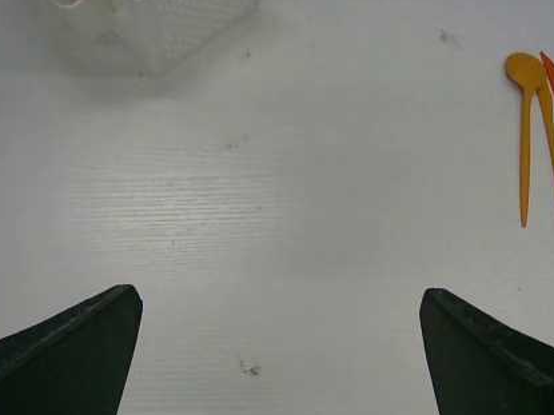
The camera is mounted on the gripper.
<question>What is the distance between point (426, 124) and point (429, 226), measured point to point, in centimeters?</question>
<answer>9.5 cm</answer>
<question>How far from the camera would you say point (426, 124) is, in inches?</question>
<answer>18.5 in</answer>
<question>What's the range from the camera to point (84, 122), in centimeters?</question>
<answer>44.5 cm</answer>
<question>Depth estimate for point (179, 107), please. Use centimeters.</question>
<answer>45.6 cm</answer>
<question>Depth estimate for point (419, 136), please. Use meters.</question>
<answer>0.466 m</answer>
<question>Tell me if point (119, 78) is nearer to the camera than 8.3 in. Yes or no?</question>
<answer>No</answer>
